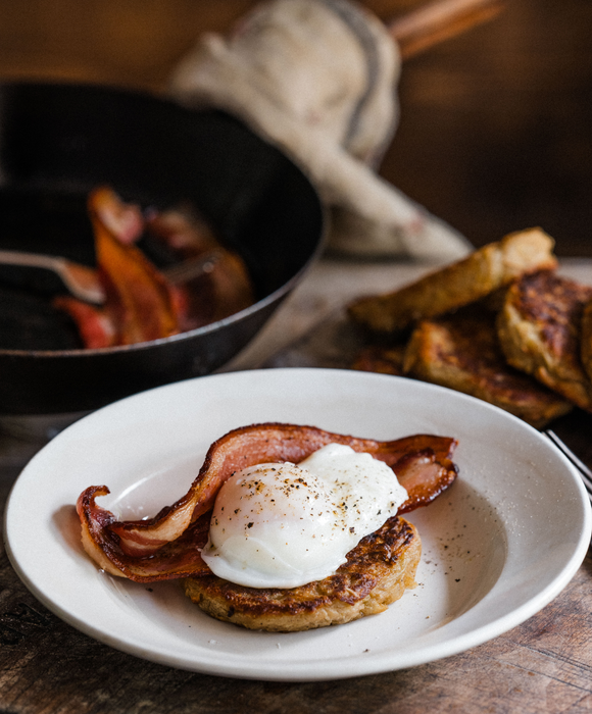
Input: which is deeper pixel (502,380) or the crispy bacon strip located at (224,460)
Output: Pixel (502,380)
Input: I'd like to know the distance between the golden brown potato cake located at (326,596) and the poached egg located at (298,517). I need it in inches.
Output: 1.2 inches
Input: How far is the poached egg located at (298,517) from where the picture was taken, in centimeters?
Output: 39.8 centimeters
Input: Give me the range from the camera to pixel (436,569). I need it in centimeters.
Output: 42.2 centimeters
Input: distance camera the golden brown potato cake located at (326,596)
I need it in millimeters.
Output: 382 millimeters
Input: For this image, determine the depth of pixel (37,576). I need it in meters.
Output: 0.371 meters
